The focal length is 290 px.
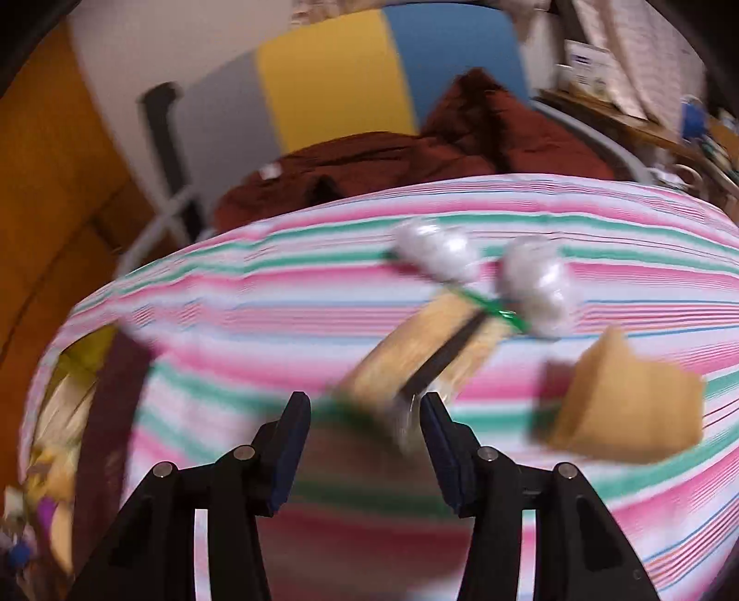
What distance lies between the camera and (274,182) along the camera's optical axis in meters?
0.678

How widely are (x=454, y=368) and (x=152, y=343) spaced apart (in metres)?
0.279

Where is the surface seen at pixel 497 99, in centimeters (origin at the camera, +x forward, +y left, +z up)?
(40.3, -28.0, 46.7)

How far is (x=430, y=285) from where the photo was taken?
0.647ft

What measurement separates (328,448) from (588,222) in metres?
0.294

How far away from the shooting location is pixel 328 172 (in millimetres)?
599

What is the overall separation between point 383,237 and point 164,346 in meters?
0.231

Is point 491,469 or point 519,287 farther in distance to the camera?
point 519,287

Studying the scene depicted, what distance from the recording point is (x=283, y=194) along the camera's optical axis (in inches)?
25.05

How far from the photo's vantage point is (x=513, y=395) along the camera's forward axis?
13.7cm

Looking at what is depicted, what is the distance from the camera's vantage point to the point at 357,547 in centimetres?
10.7

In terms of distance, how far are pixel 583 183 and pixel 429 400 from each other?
0.337m

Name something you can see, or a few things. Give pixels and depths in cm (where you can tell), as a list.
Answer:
- tan block [628,402]
- cracker pack [425,351]: 14.0 cm

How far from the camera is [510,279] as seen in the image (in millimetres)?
150

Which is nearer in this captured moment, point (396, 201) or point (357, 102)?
point (396, 201)

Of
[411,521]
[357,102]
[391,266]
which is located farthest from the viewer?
[357,102]

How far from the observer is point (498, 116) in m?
0.425

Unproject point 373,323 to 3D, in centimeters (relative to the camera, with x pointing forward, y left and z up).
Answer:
(18.9, -0.7, 0.0)
